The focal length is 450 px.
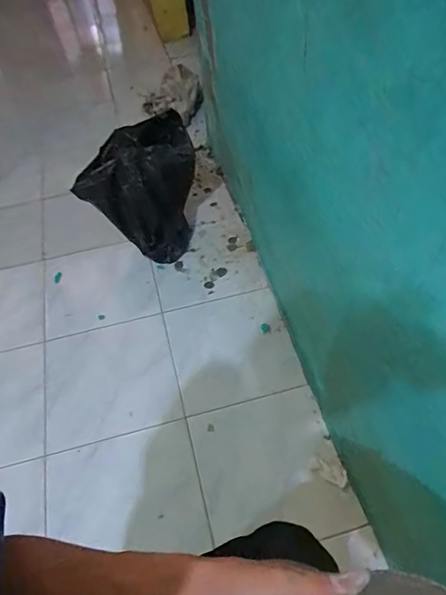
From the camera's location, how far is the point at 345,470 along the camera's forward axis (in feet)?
2.852

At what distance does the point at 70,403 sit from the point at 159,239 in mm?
477

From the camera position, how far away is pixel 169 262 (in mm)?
1242

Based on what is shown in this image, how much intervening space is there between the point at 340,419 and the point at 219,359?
12.58 inches

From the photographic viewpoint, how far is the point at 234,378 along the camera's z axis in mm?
1016

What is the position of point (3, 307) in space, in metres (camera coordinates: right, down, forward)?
(-0.593, 0.028, 1.224)

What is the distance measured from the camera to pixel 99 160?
3.611 feet

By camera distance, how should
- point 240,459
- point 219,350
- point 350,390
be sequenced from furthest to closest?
1. point 219,350
2. point 240,459
3. point 350,390

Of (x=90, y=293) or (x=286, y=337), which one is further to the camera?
(x=90, y=293)

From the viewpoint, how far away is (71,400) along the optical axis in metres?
1.008

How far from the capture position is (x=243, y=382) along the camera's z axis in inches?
39.80

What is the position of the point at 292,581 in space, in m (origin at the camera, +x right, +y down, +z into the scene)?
(0.049, 0.201, 0.321)

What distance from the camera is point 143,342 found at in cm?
109.0

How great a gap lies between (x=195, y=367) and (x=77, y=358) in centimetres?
28.5

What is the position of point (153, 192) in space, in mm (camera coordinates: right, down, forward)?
(-179, -270, 1164)

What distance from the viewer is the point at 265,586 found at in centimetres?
32.2

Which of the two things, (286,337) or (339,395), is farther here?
(286,337)

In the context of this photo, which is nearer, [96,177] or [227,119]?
[96,177]

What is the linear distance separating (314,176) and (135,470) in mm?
720

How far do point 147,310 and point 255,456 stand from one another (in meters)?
0.446

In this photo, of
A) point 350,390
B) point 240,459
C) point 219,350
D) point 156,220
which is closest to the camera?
point 350,390

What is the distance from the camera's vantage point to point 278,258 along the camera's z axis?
3.827ft

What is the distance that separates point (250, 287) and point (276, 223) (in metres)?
0.187
